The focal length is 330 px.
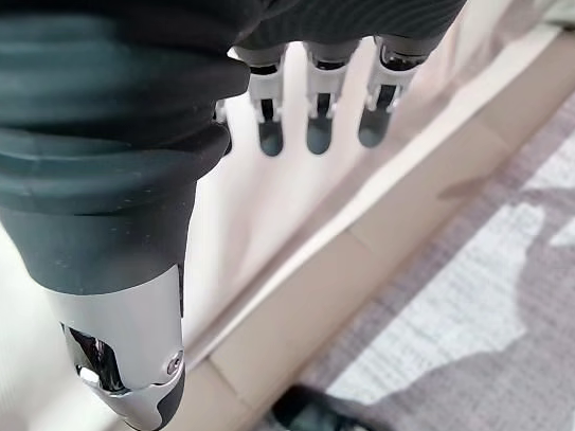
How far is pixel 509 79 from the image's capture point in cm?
44.7

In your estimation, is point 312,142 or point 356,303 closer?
point 312,142

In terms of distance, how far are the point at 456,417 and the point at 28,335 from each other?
556mm

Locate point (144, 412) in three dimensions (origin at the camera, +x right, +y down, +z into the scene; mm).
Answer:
(-30, 41, 66)

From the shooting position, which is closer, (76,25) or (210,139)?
(76,25)

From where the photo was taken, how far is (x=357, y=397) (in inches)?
20.41

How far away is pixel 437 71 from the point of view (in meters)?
0.354

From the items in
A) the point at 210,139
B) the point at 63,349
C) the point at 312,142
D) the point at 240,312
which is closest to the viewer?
the point at 210,139

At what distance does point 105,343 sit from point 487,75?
1.681 feet

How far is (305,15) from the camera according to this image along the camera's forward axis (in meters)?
0.085

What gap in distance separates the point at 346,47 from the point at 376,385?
1.757 ft

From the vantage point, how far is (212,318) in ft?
0.979

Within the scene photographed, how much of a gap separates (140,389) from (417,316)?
57.6 cm

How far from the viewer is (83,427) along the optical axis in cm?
25.3

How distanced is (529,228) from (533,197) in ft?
0.213

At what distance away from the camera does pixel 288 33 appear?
0.093 m

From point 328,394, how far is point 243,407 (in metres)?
0.233

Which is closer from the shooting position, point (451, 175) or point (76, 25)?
point (76, 25)

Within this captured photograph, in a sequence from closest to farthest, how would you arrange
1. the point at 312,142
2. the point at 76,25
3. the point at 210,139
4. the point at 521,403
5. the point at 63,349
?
the point at 76,25, the point at 210,139, the point at 312,142, the point at 63,349, the point at 521,403

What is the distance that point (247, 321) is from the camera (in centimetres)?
33.9

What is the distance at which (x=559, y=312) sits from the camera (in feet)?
1.794

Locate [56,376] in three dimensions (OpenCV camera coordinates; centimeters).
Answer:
(-17.0, 11.8, 23.2)

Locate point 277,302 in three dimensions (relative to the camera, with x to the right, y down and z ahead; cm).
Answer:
(-1.0, 9.1, 34.4)
